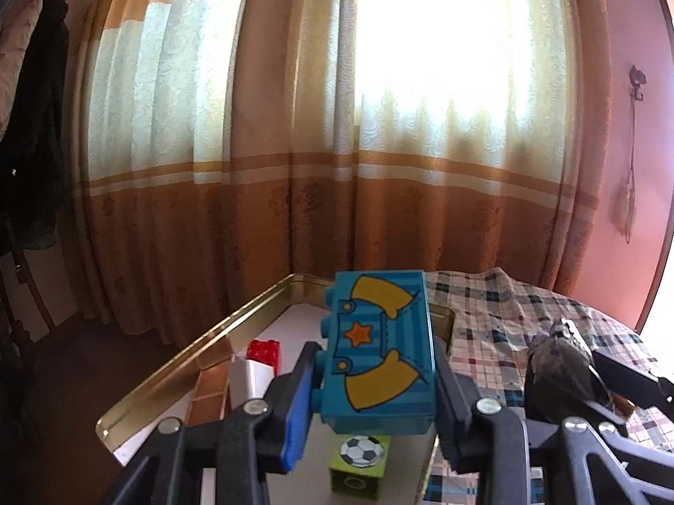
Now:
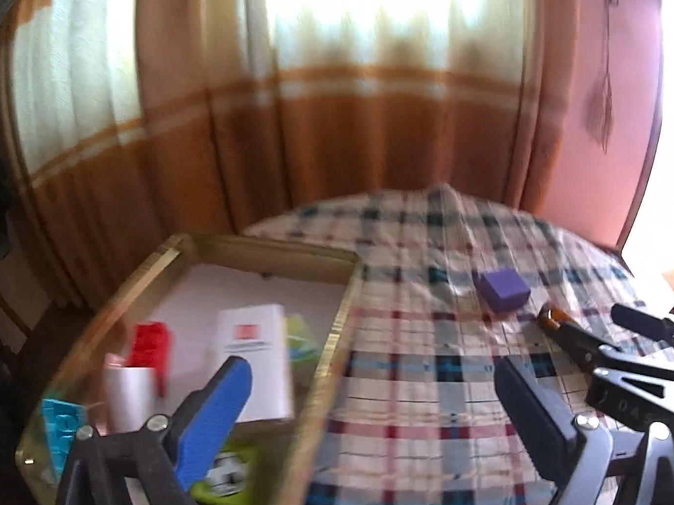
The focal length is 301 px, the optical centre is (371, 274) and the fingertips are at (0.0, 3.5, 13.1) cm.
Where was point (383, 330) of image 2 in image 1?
[464, 370]
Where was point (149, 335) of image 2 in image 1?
[264, 349]
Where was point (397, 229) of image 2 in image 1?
[464, 300]
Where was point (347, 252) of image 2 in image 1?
[445, 309]
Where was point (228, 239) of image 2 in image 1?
[326, 285]
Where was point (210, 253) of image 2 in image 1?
[310, 294]
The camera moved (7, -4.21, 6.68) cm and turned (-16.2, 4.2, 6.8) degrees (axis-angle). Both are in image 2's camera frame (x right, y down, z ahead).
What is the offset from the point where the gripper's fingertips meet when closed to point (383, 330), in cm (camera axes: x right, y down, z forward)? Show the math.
Same point in image 1: (464, 370)
Lens distortion: too large to triangulate
Depth ~ 24.7 cm
Right of the camera = (x - centre x) * depth / focal length = (383 - 371) * 24.7 / 301 = 1.0 cm
Down from the camera = (y - centre y) * depth / focal length = (330 - 274) * 24.7 / 301 = 4.6 cm
Offset = (right, down, depth) - fingertips = (1.0, 4.6, 24.7) - (0.0, 3.5, 13.1) = (1.0, 1.1, 11.6) cm
Between the fingers? no
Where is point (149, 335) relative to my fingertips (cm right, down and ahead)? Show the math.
Same point in image 1: (264, 349)
Lens distortion: too large to triangulate
Depth ~ 19.0 cm
Right of the camera ~ -17.9 cm
Down from the camera ~ 4.9 cm
Offset = (right, down, depth) - fingertips = (-17.9, 4.9, 19.0) - (0.0, 3.5, 13.1) = (-17.9, 1.4, 5.9) cm
Between the fingers? no
